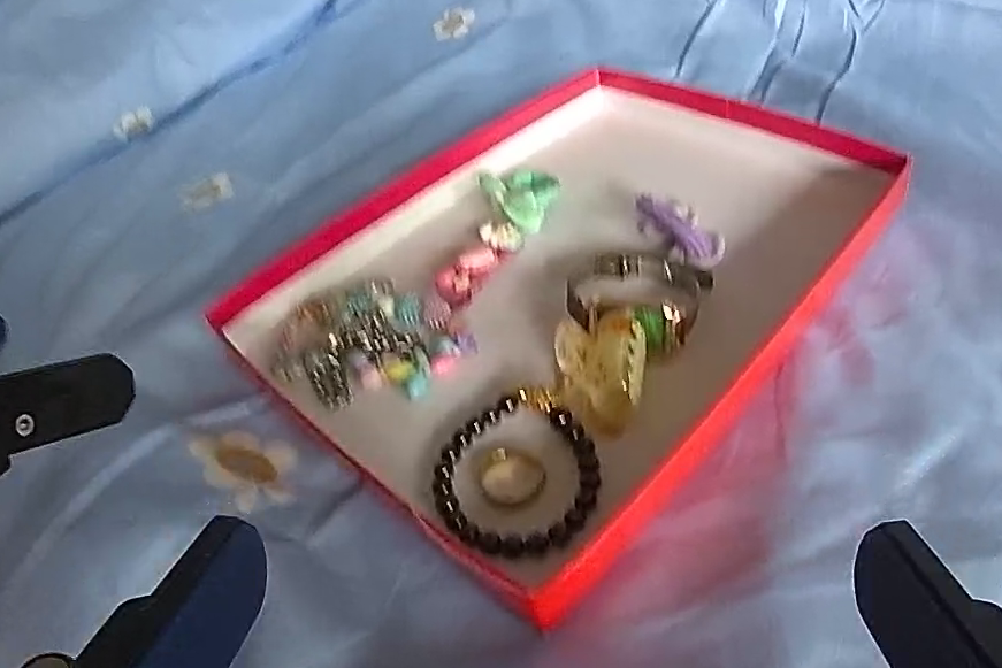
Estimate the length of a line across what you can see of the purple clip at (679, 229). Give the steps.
True span ≈ 4.8 cm
Edges: (639, 198), (718, 261)
Apparent span = √((718 − 639)² + (261 − 198)²) = 101 px
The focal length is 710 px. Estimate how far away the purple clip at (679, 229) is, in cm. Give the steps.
Distance from the camera = focal length × true span / apparent span = 710 × 4.8 / 101 = 33.7 cm
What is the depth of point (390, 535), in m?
0.230
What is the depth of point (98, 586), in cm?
19.0
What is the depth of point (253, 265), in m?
0.400
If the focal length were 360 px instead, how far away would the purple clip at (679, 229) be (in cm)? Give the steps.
Distance from the camera = focal length × true span / apparent span = 360 × 4.8 / 101 = 17.1 cm
